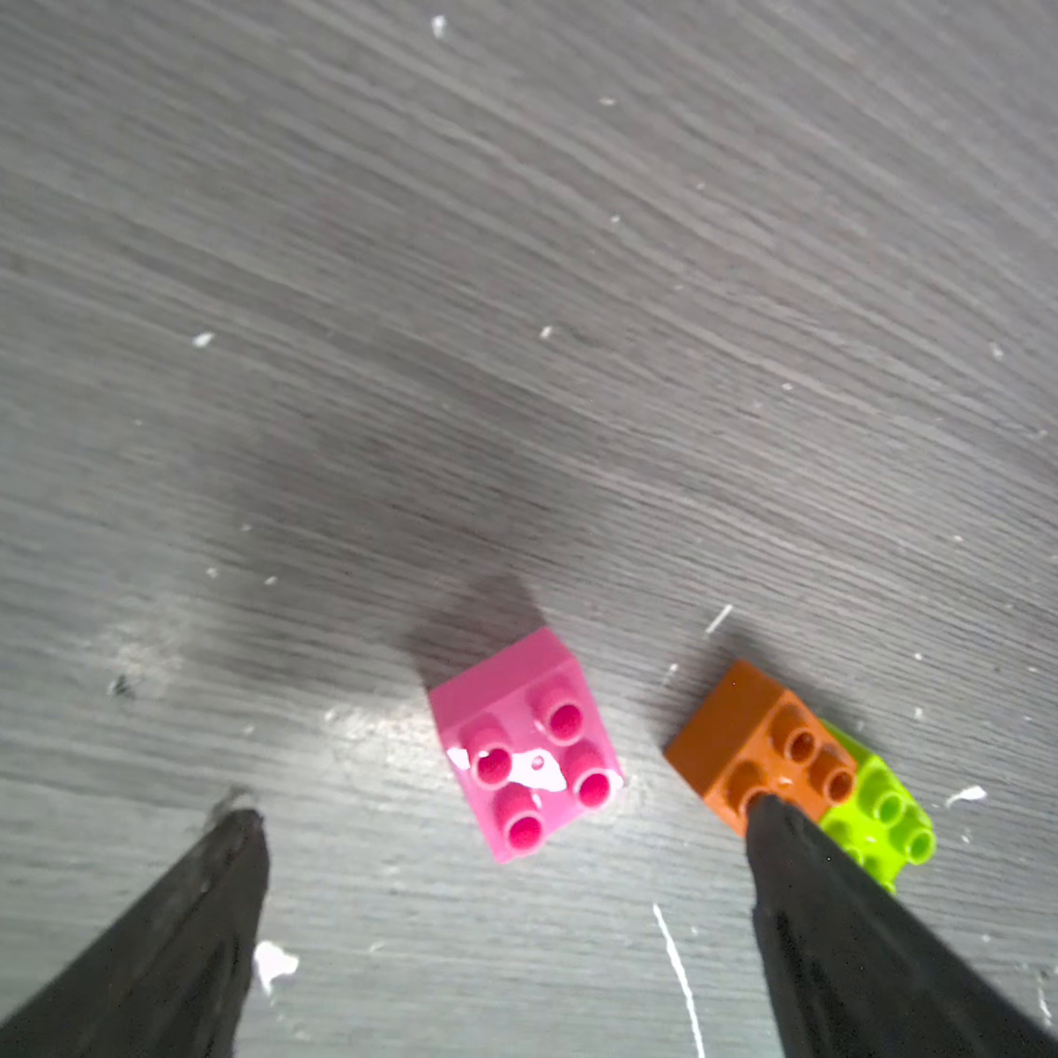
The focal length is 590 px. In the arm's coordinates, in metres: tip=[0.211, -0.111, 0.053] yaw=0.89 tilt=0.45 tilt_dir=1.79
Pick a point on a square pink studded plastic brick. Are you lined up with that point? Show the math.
Square pink studded plastic brick: pixel (524, 736)
Where the gripper would land: (472, 780)
Error right in the image ≈ 0.011 m
Error up in the image ≈ 0.007 m
Image right, in the arm's axes = (cos(yaw), sin(yaw)) = (cos(0.89), sin(0.89)) = (0.629, 0.777)
Image up, in the arm's axes = (-sin(yaw), cos(yaw)) = (-0.777, 0.629)
Move = error right * image right + error up * image up = 0.011 * (0.629, 0.777) + 0.007 * (-0.777, 0.629) = (0.001, 0.013) m
Target = tip + move = (0.211, -0.111) + (0.001, 0.013) = (0.212, -0.098) m
Distance to move = sqrt(0.001^2 + 0.013^2) = 0.013 m
Lined up (within 0.02 m)? 0.013 < 0.02, so yes
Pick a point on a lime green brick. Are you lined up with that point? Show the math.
Lime green brick: pixel (882, 828)
Where the gripper would land: (472, 780)
Error right in the image ≈ 0.107 m
Error up in the image ≈ -0.030 m
Image right, in the arm's axes = (cos(yaw), sin(yaw)) = (cos(0.89), sin(0.89)) = (0.629, 0.777)
Image up, in the arm's axes = (-sin(yaw), cos(yaw)) = (-0.777, 0.629)
Move = error right * image right + error up * image up = 0.107 * (0.629, 0.777) + (-0.030) * (-0.777, 0.629) = (0.091, 0.064) m
Target = tip + move = (0.211, -0.111) + (0.091, 0.064) = (0.302, -0.047) m
Distance to move = sqrt(0.091^2 + 0.064^2) = 0.111 m
Lined up (within 0.02 m)? 0.111 >= 0.02, so no
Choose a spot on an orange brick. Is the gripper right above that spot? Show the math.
Orange brick: pixel (753, 747)
Where the gripper would land: (472, 780)
Error right in the image ≈ 0.066 m
Error up in the image ≈ -0.004 m
Image right, in the arm's axes = (cos(yaw), sin(yaw)) = (cos(0.89), sin(0.89)) = (0.629, 0.777)
Image up, in the arm's axes = (-sin(yaw), cos(yaw)) = (-0.777, 0.629)
Move = error right * image right + error up * image up = 0.066 * (0.629, 0.777) + (-0.004) * (-0.777, 0.629) = (0.045, 0.049) m
Target = tip + move = (0.211, -0.111) + (0.045, 0.049) = (0.256, -0.062) m
Distance to move = sqrt(0.045^2 + 0.049^2) = 0.067 m
Lined up (within 0.02 m)? 0.067 >= 0.02, so no
